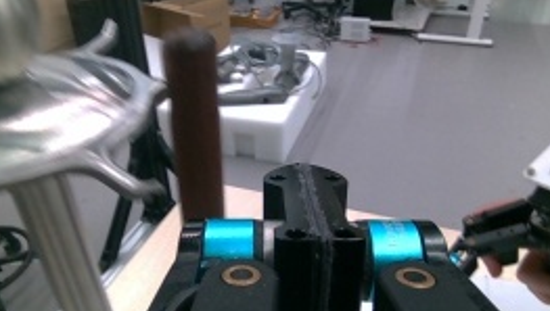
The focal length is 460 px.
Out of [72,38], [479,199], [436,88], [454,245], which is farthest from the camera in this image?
[72,38]

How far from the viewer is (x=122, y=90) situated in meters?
0.141

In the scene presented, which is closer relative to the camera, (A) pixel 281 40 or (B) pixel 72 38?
(A) pixel 281 40

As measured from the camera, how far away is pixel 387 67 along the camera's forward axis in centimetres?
282.2

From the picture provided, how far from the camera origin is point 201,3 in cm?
277.5

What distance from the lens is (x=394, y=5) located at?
3.383 metres

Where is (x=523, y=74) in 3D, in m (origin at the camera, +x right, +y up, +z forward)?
(1.439, 0.469, 2.705)

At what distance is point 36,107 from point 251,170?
1821 millimetres

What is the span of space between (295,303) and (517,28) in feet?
12.925

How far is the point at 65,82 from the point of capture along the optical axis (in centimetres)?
13.6

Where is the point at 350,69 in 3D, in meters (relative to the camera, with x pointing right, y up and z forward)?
(0.453, 0.516, 2.810)

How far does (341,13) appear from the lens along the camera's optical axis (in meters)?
3.514

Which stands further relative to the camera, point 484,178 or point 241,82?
point 241,82

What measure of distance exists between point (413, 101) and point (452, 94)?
0.782 ft

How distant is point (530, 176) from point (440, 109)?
210.1 centimetres

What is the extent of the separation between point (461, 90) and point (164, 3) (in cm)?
177.5

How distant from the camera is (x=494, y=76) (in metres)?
2.691

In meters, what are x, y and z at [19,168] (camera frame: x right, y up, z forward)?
(-0.063, -0.003, 0.109)

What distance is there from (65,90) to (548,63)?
3.259 meters

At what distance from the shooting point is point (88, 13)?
2771mm

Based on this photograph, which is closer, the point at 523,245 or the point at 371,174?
the point at 523,245

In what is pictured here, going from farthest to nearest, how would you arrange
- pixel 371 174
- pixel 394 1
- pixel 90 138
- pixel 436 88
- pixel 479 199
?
pixel 394 1, pixel 436 88, pixel 371 174, pixel 479 199, pixel 90 138

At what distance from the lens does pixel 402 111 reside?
7.601ft
